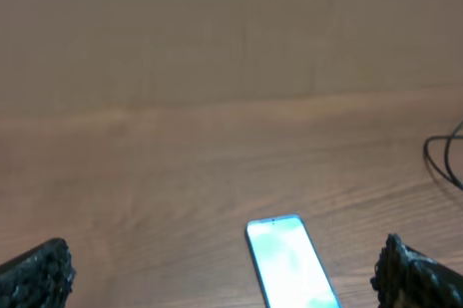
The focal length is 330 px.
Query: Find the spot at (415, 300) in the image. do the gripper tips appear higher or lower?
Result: Higher
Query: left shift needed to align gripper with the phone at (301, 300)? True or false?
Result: False
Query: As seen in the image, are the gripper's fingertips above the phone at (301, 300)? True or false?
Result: True
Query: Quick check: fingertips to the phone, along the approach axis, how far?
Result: 16.6 centimetres
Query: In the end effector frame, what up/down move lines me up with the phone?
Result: Down: 23.2 centimetres
